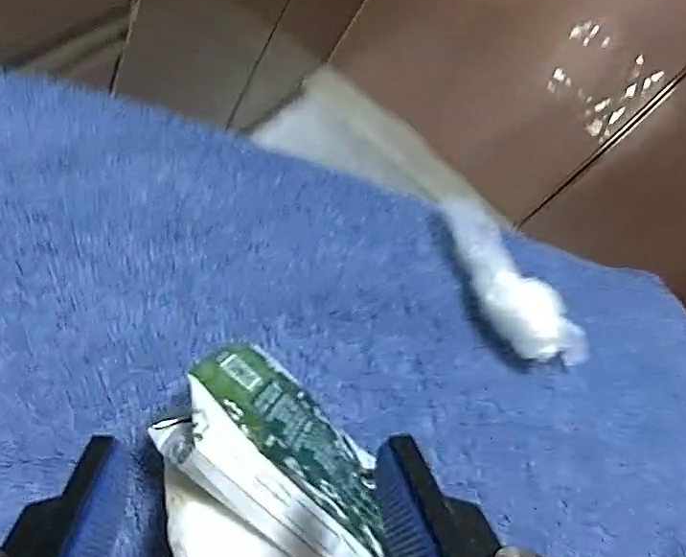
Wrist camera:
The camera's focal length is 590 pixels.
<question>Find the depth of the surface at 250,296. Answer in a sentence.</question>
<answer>Measured from the camera, the surface at 250,296 is 22.8cm away.</answer>
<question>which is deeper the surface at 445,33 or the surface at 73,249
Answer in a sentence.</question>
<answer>Of the pair the surface at 445,33 and the surface at 73,249, the one farther out is the surface at 445,33.</answer>
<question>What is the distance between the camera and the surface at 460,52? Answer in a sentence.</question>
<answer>The distance between the camera and the surface at 460,52 comes out to 85.1cm.</answer>
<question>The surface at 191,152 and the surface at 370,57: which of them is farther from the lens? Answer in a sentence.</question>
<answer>Seen from the camera, of the surface at 191,152 and the surface at 370,57 the further one is the surface at 370,57.</answer>
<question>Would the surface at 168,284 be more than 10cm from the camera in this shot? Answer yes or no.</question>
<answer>yes</answer>
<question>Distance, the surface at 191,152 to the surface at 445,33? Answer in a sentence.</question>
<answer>The 3D distance between the surface at 191,152 and the surface at 445,33 comes to 71.1cm.</answer>
